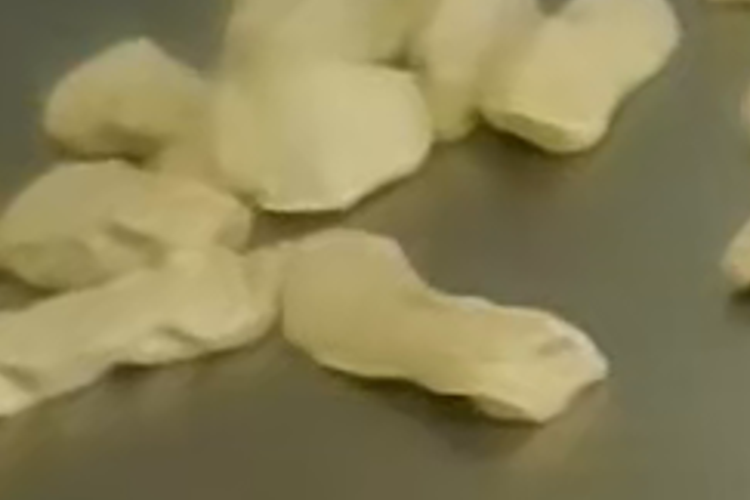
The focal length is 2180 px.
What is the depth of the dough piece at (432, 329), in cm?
70.2
